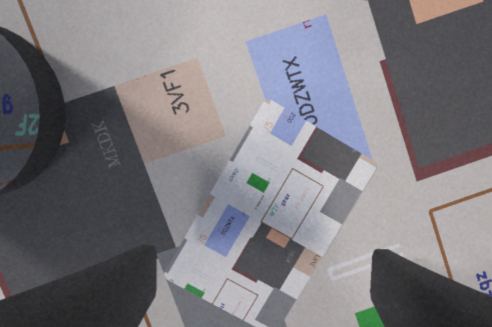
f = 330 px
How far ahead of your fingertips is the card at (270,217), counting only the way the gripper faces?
3.2 cm.
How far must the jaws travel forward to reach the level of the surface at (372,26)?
3.4 cm.
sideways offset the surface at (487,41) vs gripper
Right 9.1 cm.
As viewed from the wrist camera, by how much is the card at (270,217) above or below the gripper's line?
Up 0.8 cm.
